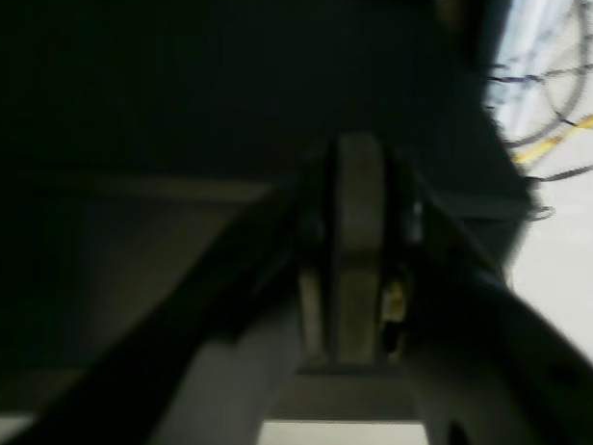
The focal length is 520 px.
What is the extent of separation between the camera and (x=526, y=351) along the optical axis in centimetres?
6.4

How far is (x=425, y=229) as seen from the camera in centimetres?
8.9

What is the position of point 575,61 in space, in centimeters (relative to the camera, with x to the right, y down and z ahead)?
(19.6, -11.3, 34.5)

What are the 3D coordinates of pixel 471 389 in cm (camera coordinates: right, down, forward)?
(2.5, 2.4, 7.4)

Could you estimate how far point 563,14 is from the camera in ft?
1.060

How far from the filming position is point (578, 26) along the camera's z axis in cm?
33.0

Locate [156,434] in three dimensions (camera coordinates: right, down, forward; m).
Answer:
(-0.014, 0.022, 0.056)

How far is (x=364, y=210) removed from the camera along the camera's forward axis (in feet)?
0.296

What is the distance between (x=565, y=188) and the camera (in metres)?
0.412

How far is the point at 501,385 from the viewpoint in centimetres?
6.3

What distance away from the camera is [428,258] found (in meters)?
0.084

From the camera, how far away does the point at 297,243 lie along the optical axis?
91mm
